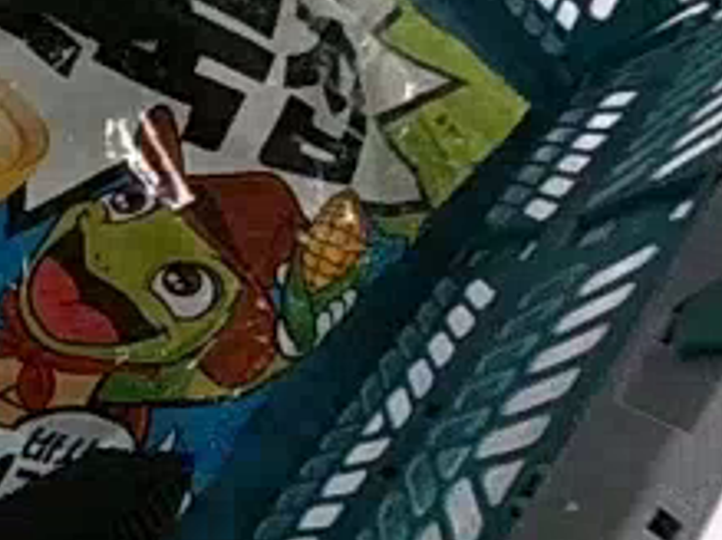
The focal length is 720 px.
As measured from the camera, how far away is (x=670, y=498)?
0.349ft

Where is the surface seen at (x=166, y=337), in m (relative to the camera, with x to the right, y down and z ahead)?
(-0.053, 0.019, 0.209)

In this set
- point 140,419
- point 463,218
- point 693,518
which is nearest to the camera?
point 693,518

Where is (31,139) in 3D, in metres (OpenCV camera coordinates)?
(-0.077, -0.031, 0.180)

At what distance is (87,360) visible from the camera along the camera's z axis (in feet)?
0.66

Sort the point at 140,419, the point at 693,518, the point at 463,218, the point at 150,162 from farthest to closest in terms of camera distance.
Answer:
1. the point at 463,218
2. the point at 140,419
3. the point at 150,162
4. the point at 693,518

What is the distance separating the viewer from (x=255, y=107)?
0.661 ft

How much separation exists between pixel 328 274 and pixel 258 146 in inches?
1.89

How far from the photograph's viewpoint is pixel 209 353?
0.22m

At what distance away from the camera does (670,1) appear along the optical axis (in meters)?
0.26

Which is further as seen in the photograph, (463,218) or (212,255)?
(463,218)

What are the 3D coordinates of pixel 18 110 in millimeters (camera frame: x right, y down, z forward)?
(-79, -38, 177)

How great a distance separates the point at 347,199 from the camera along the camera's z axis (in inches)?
8.95

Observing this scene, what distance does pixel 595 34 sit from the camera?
288 millimetres

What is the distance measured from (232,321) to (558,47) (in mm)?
188

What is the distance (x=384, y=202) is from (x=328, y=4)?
2.51 inches

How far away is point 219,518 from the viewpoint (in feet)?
0.83

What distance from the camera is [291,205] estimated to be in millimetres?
215

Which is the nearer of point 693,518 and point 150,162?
point 693,518

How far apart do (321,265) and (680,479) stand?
0.14 meters

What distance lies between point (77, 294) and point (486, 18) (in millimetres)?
203

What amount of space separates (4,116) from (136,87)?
3.0cm
